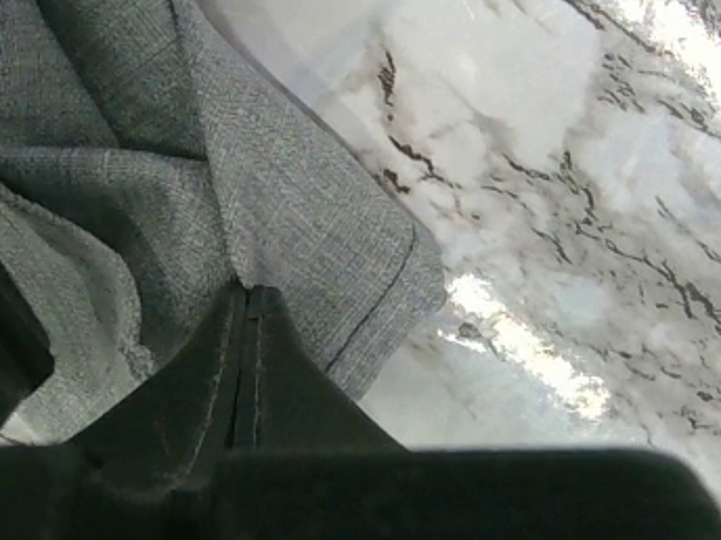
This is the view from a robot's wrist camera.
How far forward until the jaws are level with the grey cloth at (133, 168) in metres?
0.019 meters

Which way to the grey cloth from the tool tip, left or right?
left

